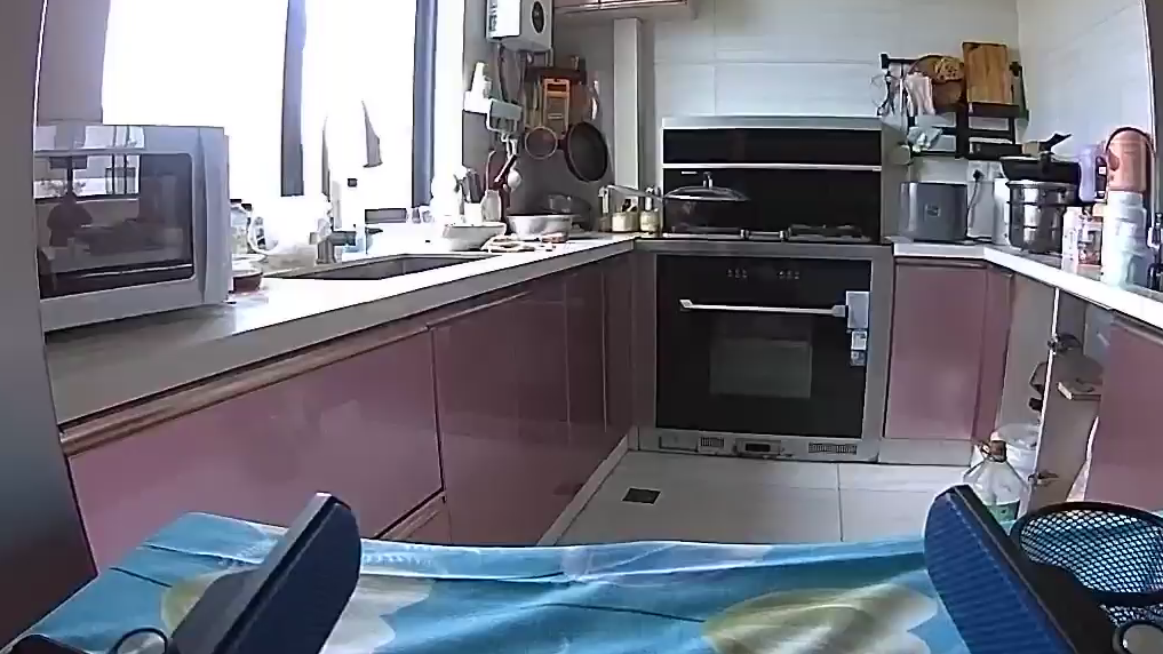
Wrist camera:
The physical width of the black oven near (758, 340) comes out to 0.76 metres.
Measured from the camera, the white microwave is 0.71 metres away.
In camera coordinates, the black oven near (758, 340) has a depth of 2.49 metres.
